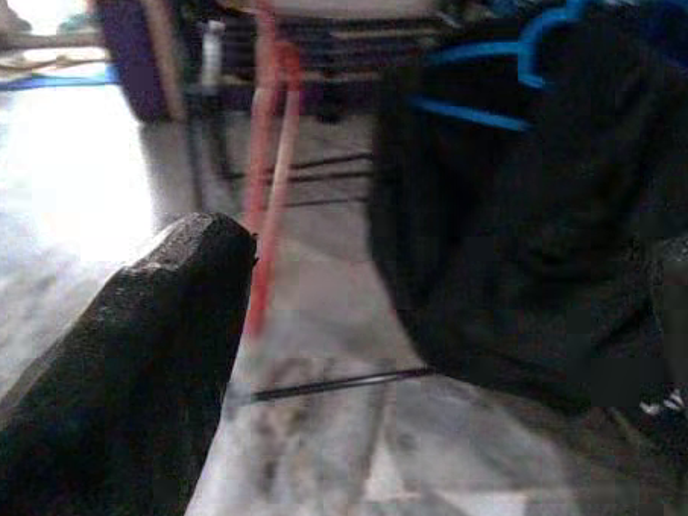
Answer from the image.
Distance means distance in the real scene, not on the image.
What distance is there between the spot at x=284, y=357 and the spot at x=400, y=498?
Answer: Approx. 0.363 metres
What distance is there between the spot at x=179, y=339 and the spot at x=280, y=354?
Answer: Approx. 1.161 metres
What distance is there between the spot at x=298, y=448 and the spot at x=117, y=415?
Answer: Approx. 1.029 metres
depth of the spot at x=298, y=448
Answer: Approx. 1.047 metres
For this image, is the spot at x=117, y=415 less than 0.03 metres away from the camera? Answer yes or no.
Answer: No
